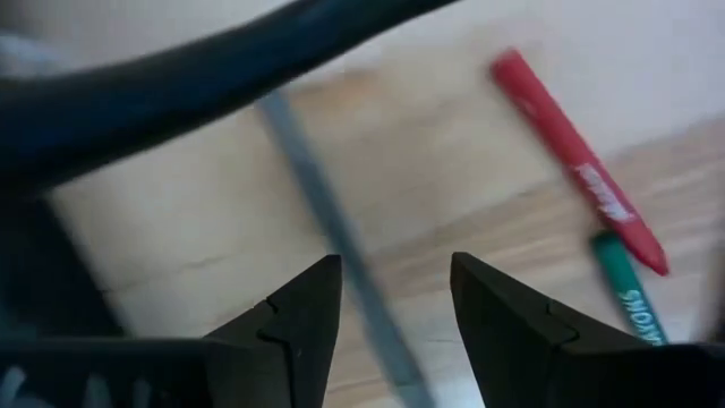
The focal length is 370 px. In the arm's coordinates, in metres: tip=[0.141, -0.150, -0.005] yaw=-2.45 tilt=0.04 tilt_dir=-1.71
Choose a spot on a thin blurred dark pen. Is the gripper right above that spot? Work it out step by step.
Thin blurred dark pen: at (339, 245)
Spot straight below the gripper: (395, 256)
Error right in the image ≈ -0.018 m
Error up in the image ≈ 0.005 m
Image right, in the arm's axes = (cos(yaw), sin(yaw)) = (cos(-2.45), sin(-2.45)) = (-0.770, -0.638)
Image up, in the arm's axes = (-sin(yaw), cos(yaw)) = (0.638, -0.770)
Move = error right × image right + error up × image up = -0.018 × (-0.770, -0.638) + 0.005 × (0.638, -0.770) = (0.017, 0.008) m
Target = tip + move = (0.141, -0.150) + (0.017, 0.008) = (0.158, -0.142) m
Length of the move = √(0.017² + 0.008²) = 0.019 m
Lined up (within 0.02 m)? 0.019 < 0.02, so yes
